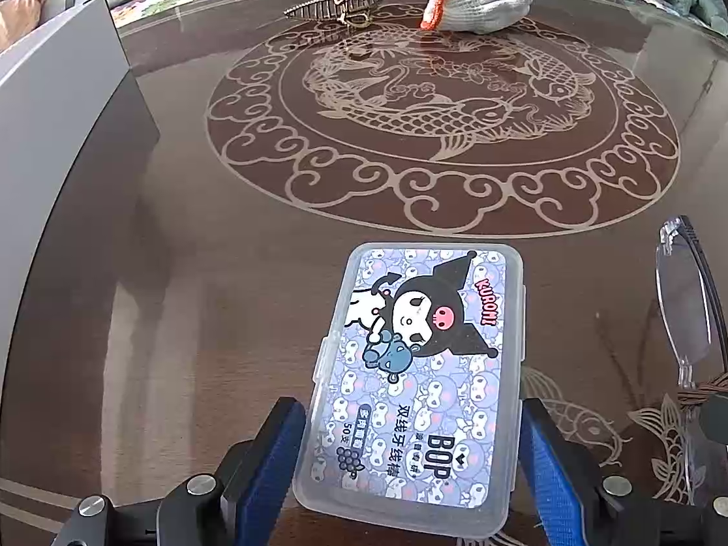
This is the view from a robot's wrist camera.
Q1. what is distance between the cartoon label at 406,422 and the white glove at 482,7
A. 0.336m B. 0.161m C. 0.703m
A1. A

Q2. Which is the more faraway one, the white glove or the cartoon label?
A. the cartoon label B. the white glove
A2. B

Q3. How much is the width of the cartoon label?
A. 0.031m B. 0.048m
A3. B

